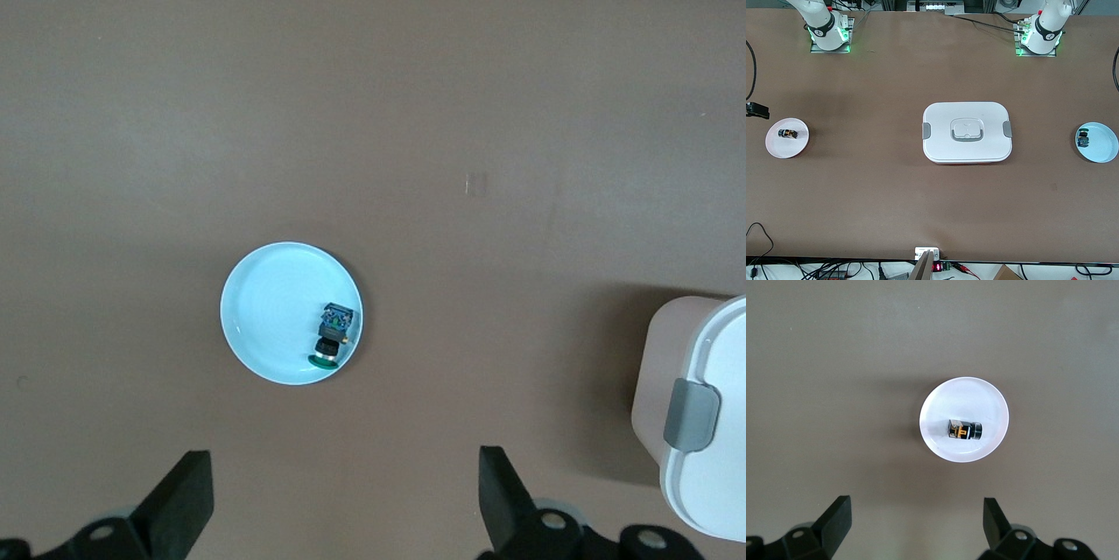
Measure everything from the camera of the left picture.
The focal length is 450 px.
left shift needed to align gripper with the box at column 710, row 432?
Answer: Nope.
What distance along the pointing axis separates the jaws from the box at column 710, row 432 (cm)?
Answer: Approx. 24.7 centimetres.
